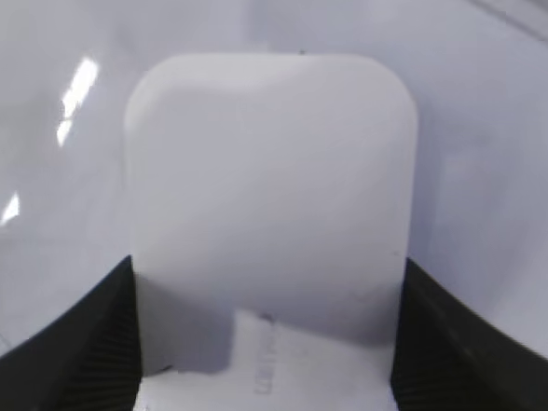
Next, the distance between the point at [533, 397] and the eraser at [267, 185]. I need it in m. 0.059
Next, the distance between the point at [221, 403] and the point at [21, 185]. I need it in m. 0.135
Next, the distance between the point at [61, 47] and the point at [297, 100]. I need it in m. 0.133
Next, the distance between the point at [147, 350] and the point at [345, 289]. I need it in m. 0.049
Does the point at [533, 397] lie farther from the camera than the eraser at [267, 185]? No.
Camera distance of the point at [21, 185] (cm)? 19.3
